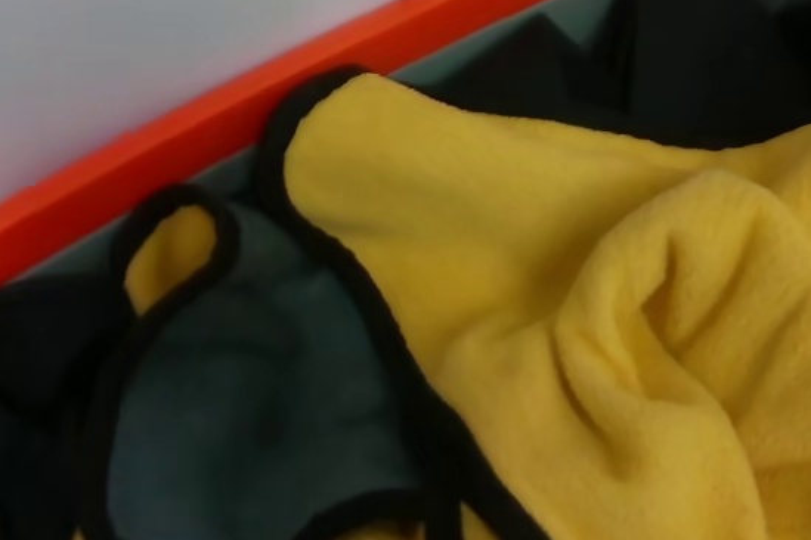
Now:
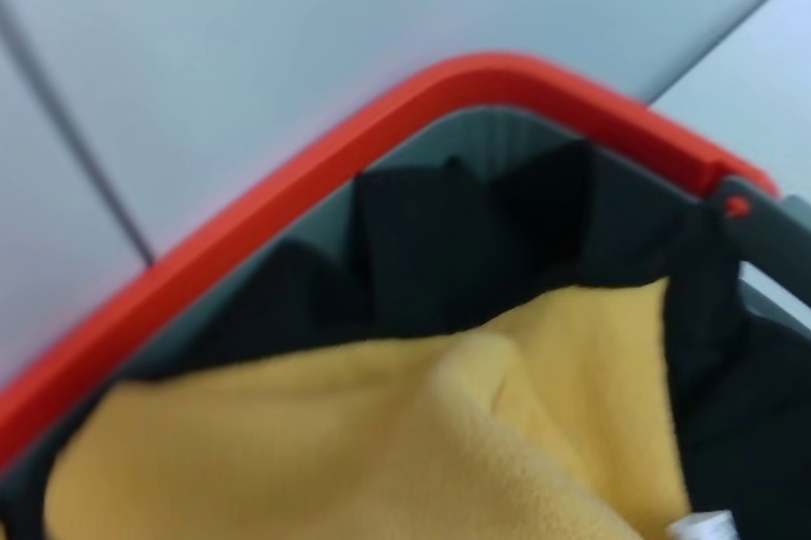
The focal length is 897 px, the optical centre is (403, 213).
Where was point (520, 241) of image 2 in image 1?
[798, 77]
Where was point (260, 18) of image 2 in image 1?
out of view
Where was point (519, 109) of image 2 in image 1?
out of view
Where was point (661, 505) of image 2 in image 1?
out of view
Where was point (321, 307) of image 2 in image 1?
[572, 88]
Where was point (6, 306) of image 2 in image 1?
out of view
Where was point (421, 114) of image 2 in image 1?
out of view
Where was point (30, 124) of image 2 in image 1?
out of view
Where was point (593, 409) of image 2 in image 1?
out of view
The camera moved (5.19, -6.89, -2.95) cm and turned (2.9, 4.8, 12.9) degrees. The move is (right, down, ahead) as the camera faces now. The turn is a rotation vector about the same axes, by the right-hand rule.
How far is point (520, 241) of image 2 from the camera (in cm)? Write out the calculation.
Match in image 1: (798, 77)
Lens distortion: small
Without the rotation = (798, 77) rotated by (-2.9, -4.8, -12.9) degrees = (676, 53)
Shift in y = 53 - 241 = -188 px
Pixels from centre = 53 - 213 = -160 px
Depth = (focal length * move down - pixels from centre * move ahead) / shift = (897 * (-6.89) - (-160) * (-2.95)) / (-188) = (-6180.33 - 472) / (-188) = -6652.33 / (-188) = 35.4 cm
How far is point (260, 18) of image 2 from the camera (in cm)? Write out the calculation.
Match in image 1: out of view, so can't triangulate
Depth by eye: about 27.7 cm
